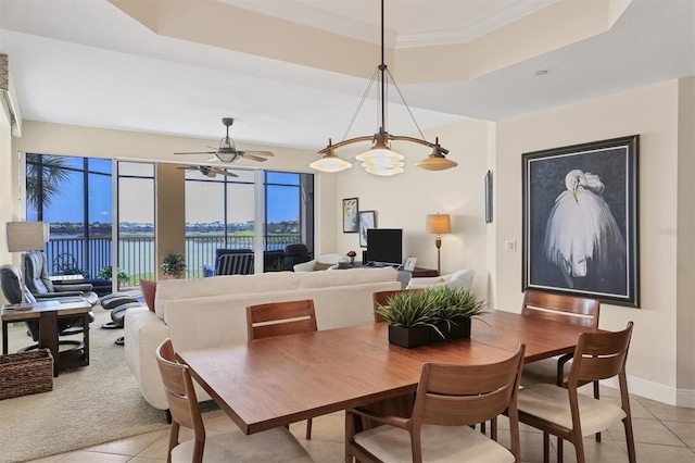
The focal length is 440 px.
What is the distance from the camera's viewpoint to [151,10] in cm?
253

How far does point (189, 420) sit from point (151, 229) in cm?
749

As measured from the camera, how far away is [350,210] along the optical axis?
830cm

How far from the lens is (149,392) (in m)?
2.95

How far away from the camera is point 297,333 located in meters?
2.61

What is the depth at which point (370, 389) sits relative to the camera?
159 centimetres

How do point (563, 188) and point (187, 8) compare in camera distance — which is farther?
point (563, 188)

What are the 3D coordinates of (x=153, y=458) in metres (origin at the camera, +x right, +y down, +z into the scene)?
(-1.11, 1.30, 2.54)

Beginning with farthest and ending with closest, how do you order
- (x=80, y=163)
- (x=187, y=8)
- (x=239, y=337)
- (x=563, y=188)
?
(x=80, y=163)
(x=563, y=188)
(x=239, y=337)
(x=187, y=8)

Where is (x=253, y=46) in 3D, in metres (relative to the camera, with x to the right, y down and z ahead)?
(-0.62, -1.21, 2.90)

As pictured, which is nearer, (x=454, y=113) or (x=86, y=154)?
(x=454, y=113)

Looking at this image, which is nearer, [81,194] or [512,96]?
[512,96]

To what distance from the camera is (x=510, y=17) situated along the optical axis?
3006 mm

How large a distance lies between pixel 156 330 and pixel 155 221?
532cm

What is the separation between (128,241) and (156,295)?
19.9 feet

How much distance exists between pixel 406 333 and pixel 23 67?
4331 millimetres

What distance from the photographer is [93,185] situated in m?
8.20

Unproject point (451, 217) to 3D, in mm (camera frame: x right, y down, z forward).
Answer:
(1436, -188, 6129)

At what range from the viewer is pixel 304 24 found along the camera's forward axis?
3072mm

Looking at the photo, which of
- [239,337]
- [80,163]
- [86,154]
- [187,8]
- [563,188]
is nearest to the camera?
[187,8]

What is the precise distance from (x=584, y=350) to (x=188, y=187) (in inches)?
308

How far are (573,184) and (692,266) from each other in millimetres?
1075

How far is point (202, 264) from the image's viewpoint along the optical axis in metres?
9.14
